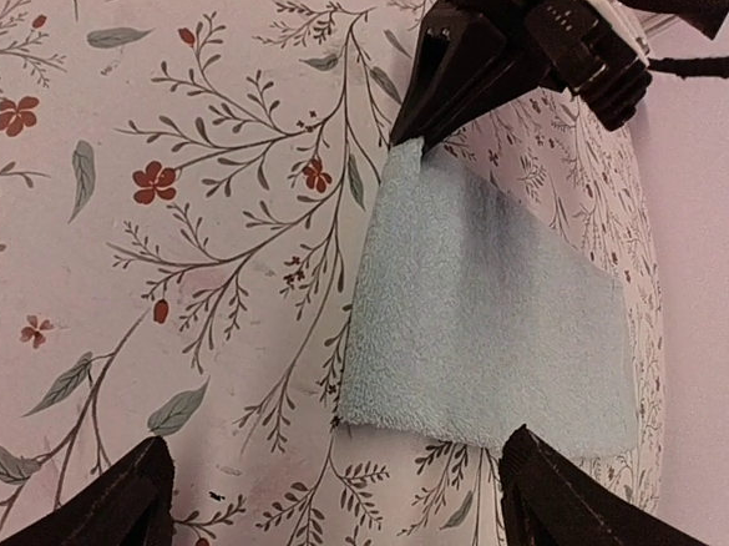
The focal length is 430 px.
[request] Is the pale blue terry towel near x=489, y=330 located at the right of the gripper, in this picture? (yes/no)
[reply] Yes.
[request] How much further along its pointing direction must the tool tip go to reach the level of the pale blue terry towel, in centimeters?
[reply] 11.5
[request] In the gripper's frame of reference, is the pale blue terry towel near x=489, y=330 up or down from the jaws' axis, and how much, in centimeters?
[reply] 4.9 down
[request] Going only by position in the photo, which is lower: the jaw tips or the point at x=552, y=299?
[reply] The jaw tips.
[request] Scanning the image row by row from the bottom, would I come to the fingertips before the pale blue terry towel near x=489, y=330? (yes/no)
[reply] Yes.
